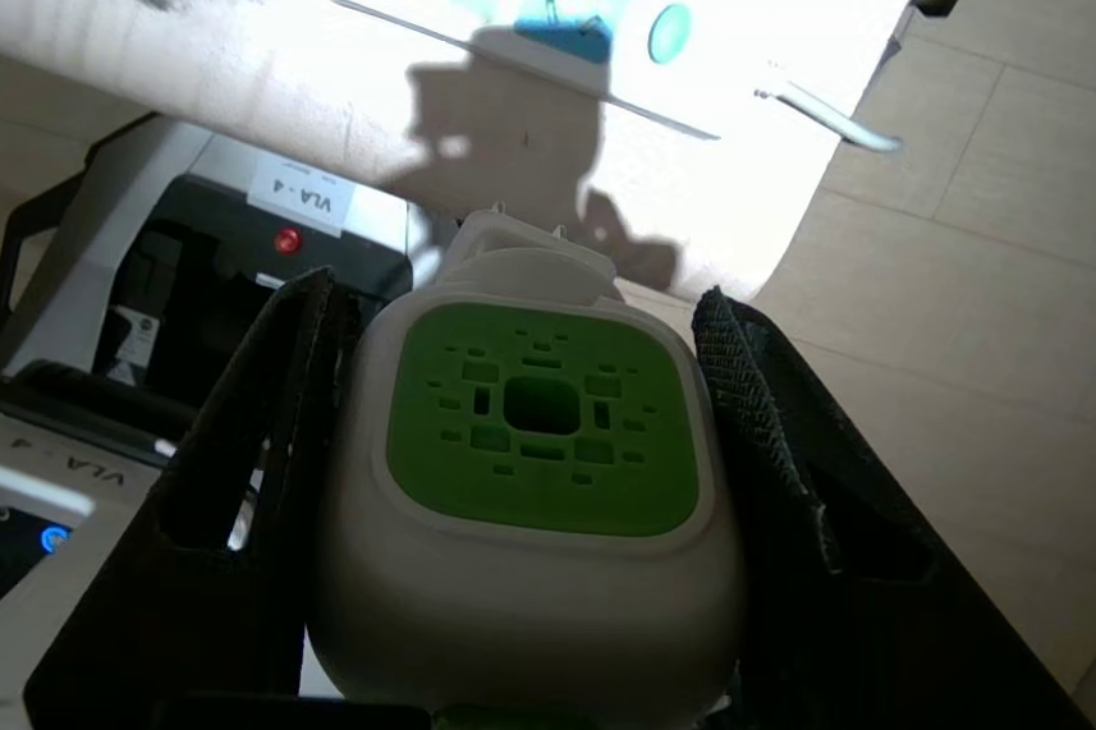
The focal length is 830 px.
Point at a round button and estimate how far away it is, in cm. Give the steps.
Pixel: (672, 31)
Edges: (655, 61), (684, 5)
Size in pixels = sqrt((684 - 655)^2 + (61 - 5)^2) = 63 px
Physical size ≈ 2.2 cm
Distance = focal length * physical size / size in pixels = 830 * 2.2 / 63 = 29.0 cm
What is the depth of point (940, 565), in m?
0.071
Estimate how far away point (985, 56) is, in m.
1.046
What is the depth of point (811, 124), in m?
0.315
